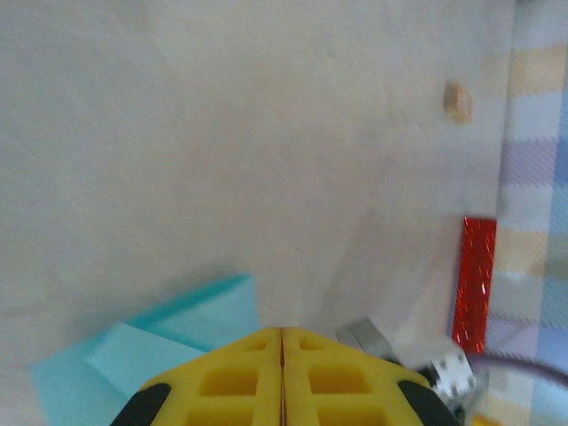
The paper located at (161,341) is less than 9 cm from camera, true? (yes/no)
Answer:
no
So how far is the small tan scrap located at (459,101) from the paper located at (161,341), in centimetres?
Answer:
39.6 cm
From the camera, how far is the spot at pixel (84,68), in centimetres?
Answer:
12.2 cm
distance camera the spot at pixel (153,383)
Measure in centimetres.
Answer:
6.4 cm
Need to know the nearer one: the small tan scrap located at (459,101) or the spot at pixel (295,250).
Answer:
the spot at pixel (295,250)
